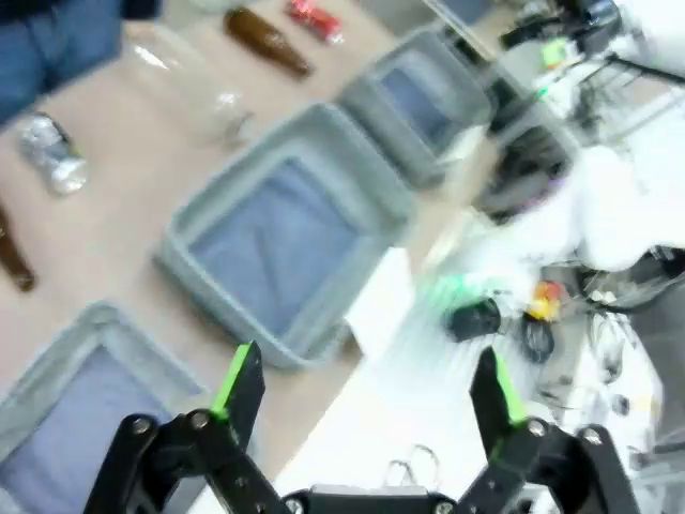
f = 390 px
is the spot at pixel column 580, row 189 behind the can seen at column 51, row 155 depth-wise Yes.
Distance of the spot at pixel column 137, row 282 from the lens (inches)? 16.5 in.
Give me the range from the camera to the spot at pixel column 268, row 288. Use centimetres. 49.1 cm.
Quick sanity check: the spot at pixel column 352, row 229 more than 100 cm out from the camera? No.
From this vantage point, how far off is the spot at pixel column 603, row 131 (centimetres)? 178.6 cm.
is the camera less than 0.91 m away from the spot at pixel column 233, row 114 Yes.
